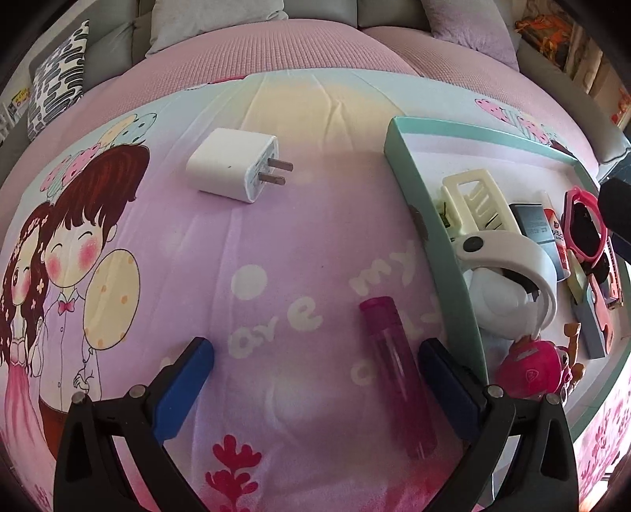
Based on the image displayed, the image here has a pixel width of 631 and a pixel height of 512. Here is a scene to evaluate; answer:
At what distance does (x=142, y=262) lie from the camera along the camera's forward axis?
0.12 meters

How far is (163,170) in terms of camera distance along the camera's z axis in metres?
0.14

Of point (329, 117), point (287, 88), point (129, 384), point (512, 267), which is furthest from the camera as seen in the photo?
point (287, 88)

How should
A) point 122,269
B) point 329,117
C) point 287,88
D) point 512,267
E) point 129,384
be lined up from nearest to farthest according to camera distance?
point 512,267 < point 129,384 < point 122,269 < point 329,117 < point 287,88

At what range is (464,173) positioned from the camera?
109mm

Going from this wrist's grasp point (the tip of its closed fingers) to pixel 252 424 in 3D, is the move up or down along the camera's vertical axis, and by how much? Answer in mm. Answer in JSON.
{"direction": "down", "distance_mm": 35}

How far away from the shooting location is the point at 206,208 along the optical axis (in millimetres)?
131

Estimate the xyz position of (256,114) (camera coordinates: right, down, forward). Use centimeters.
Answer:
(-4.7, -12.9, 16.4)

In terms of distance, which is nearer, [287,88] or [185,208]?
[185,208]

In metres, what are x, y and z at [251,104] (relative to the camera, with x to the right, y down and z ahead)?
(-0.055, -0.145, 0.170)

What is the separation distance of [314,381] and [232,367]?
1.51 inches

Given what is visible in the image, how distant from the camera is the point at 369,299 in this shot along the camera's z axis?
114mm

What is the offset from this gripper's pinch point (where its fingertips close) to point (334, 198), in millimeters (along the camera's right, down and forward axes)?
(12, -77, 4)

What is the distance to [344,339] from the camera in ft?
0.35

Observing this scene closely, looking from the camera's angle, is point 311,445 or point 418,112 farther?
point 418,112

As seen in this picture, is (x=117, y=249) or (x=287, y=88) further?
(x=287, y=88)

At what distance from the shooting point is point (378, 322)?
11.0cm

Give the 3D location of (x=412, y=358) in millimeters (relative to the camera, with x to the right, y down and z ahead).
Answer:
(47, 41, 103)

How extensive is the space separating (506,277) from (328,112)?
0.569ft

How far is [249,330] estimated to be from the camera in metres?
0.11

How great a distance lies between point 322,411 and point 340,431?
0.52 inches

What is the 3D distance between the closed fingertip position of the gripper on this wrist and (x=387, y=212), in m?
0.08

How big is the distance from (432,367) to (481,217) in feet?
0.26

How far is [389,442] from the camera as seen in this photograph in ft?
0.29

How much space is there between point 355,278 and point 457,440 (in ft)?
0.35

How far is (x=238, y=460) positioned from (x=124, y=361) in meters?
0.08

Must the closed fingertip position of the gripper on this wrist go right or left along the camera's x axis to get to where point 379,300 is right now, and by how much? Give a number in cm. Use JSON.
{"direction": "right", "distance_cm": 3.1}
